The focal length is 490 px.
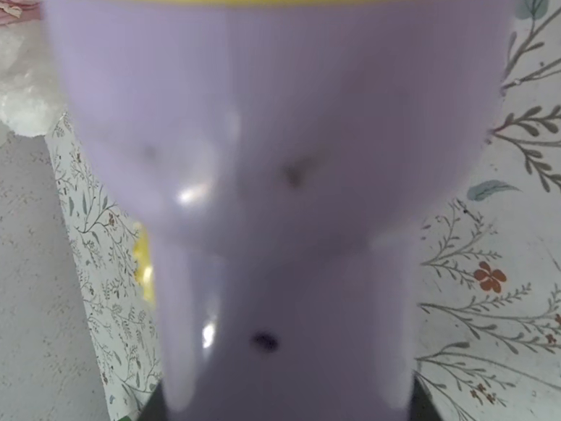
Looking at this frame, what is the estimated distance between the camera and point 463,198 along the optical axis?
23.1 cm

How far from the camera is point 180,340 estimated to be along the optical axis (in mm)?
70

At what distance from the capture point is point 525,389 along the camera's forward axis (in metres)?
0.235

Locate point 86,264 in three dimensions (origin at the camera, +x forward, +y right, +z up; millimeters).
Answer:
(711, -273, -66)

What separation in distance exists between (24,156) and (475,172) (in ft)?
2.507

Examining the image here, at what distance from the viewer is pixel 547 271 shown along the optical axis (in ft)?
0.690

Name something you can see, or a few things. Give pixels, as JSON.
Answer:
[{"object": "lilac flashlight", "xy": [277, 152]}]

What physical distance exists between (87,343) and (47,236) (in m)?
0.173

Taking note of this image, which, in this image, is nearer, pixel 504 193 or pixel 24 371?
pixel 504 193

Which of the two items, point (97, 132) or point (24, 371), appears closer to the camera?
point (97, 132)

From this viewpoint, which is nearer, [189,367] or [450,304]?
[189,367]

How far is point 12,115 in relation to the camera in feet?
1.551

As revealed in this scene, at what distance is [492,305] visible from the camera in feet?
0.774

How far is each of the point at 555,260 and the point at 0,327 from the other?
0.776 m

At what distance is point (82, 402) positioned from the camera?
0.823 meters

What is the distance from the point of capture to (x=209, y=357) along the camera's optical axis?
2.68 inches

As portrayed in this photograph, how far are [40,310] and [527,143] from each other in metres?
0.777

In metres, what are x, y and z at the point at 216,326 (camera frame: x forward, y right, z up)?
(0.066, -0.008, -0.013)
